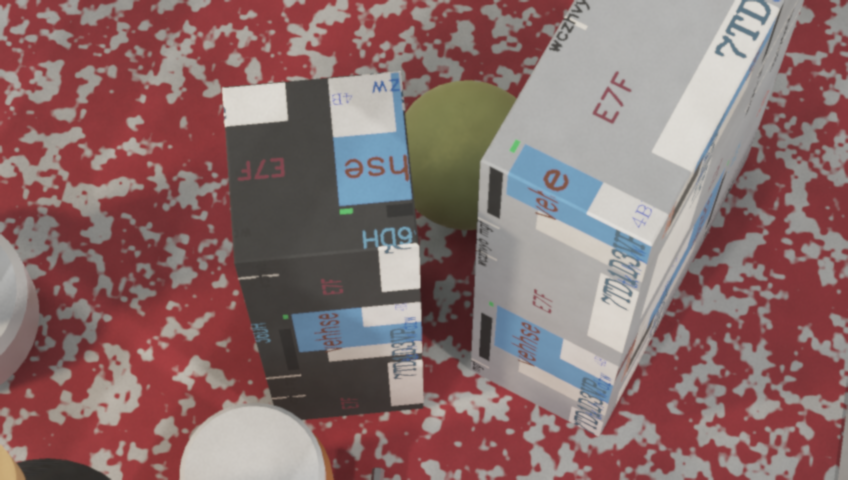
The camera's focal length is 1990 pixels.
I'd like to know which is nearer the camera: the box near (327, 241) or the surface at (127, 10).
box near (327, 241)
I'd like to know which is nearer the camera: the surface at (108, 97) or the surface at (510, 128).
surface at (510, 128)
I'd like to know which is nearer the camera: the surface at (66, 461) or the surface at (144, 342).
surface at (66, 461)
How far away from the viewer does the surface at (214, 116) sit? Use centimeters. Leave out the unit.
93.3
